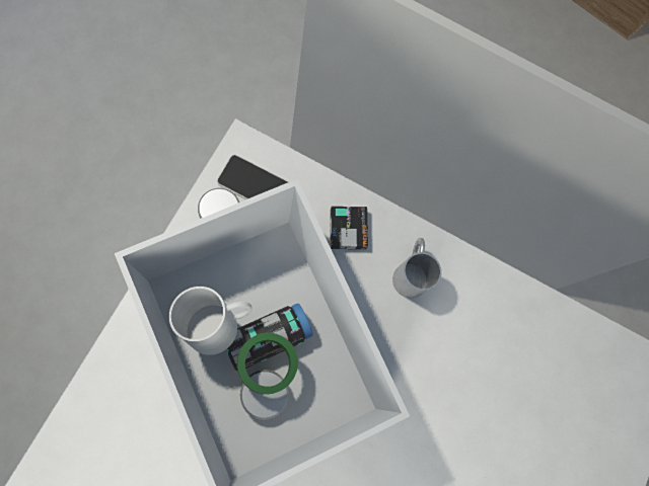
1. Who is nearer to the camera, the surface at (301,146) or the mug near (417,272)?
the mug near (417,272)
2. What's the distance to the surface at (552,270) from the camera position?
197.2 cm
3. Work out how far the jar near (273,323) is from the camera's viewpoint.
106.6 cm
4. Tell me how far into the scene the can near (264,402) sits, measured from the camera.
106.6 cm
5. Is the surface at (289,57) nearer to the camera than the surface at (273,248), or the other way round?
the surface at (273,248)
6. Looking at this photo, is the surface at (297,438) or the surface at (538,47) farther from where the picture was taken?
the surface at (538,47)
7. How far from the camera would you say the surface at (274,421) is?
109.4 cm
